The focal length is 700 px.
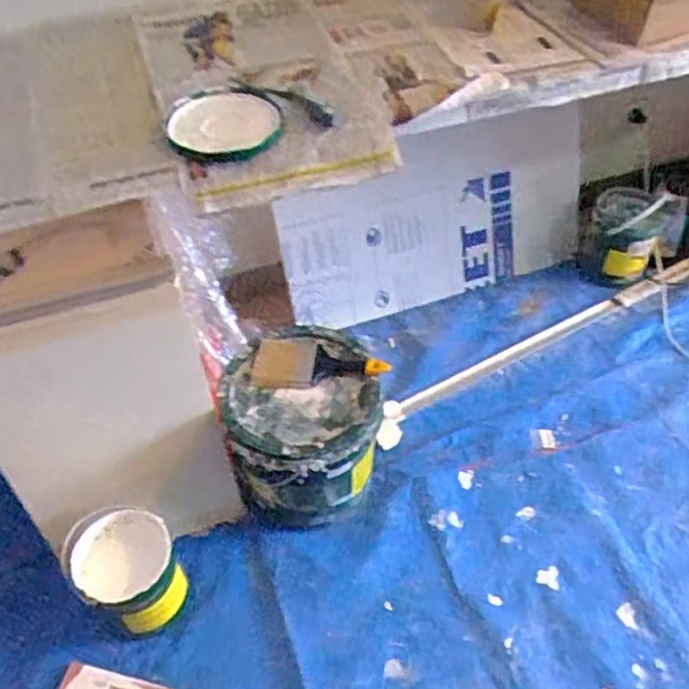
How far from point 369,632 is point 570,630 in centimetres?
39.0

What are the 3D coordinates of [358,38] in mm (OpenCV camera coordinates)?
(24, -527, 1208)

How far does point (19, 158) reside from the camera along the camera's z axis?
1.00m

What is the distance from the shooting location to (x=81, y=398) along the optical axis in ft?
4.17

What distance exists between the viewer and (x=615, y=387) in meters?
1.76

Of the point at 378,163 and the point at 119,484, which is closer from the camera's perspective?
the point at 378,163

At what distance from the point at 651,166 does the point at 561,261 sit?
37.5cm

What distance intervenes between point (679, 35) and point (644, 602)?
3.457 ft

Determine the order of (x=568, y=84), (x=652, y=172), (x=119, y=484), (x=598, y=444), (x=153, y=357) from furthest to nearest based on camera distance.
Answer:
(x=652, y=172)
(x=598, y=444)
(x=119, y=484)
(x=153, y=357)
(x=568, y=84)

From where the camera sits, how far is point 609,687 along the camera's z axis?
1283mm

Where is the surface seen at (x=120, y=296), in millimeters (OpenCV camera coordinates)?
(-365, -79, 1147)

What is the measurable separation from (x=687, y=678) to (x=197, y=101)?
1318 millimetres

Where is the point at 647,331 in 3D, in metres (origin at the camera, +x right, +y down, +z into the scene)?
(0.810, -0.034, 1.873)

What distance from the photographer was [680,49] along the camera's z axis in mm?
1210

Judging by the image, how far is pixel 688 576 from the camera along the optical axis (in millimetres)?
1425

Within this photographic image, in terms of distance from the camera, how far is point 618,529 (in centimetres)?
150.7

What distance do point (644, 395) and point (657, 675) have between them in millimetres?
679

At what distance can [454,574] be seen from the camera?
4.737 feet

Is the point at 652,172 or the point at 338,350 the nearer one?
the point at 338,350

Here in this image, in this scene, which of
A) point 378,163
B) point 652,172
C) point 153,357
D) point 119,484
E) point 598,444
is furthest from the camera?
point 652,172

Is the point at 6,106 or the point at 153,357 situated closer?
the point at 6,106

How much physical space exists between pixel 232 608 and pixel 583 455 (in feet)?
2.81

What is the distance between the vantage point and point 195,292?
1628mm
